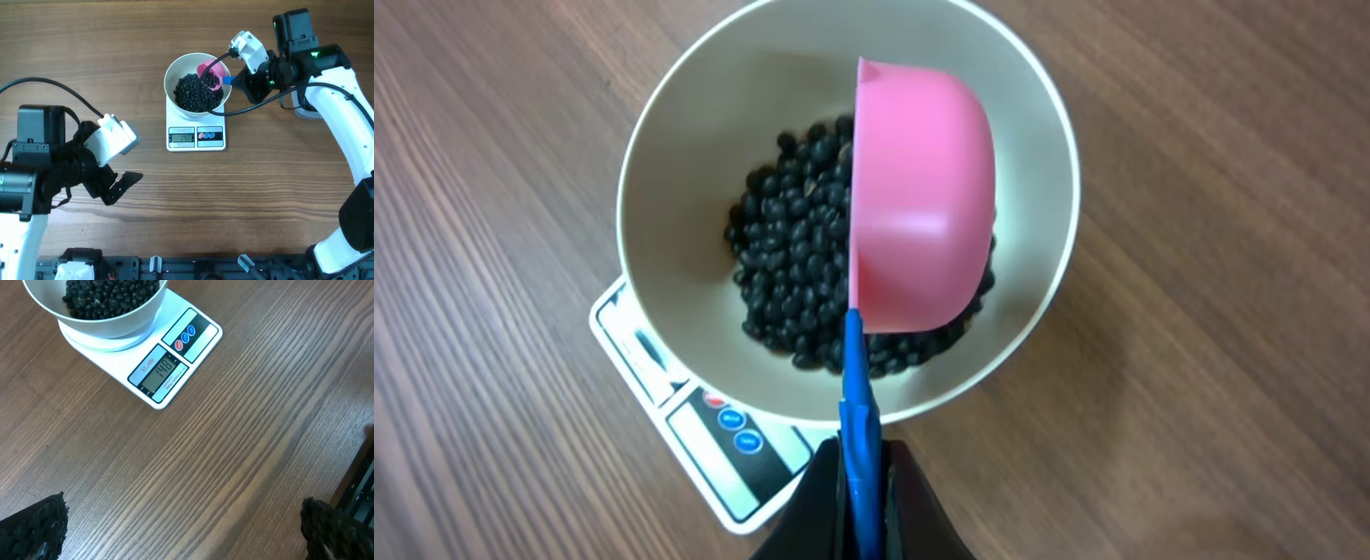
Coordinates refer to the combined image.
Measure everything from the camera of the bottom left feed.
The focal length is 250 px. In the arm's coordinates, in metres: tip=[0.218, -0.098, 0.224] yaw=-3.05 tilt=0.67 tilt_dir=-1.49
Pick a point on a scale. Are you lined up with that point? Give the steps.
Scale: at (173, 357)
Going straight down, the gripper lands at: (187, 485)
Error right in the picture ~ -0.021 m
Error up in the picture ~ 0.169 m
Picture right, in the arm's axes = (cos(yaw), sin(yaw)) = (cos(-3.05), sin(-3.05)) = (-0.996, -0.091)
Picture up, in the arm's axes = (-sin(yaw), cos(yaw)) = (0.091, -0.996)
Move = error right * picture right + error up * picture up = -0.021 * (-0.996, -0.091) + 0.169 * (0.091, -0.996) = (0.036, -0.166) m
Target = tip + move = (0.218, -0.098) + (0.036, -0.166) = (0.254, -0.264) m
Length of the move = sqrt(0.036**2 + (-0.166)**2) = 0.170 m
Lined up (within 0.02 m)? 0.170 >= 0.02, so no
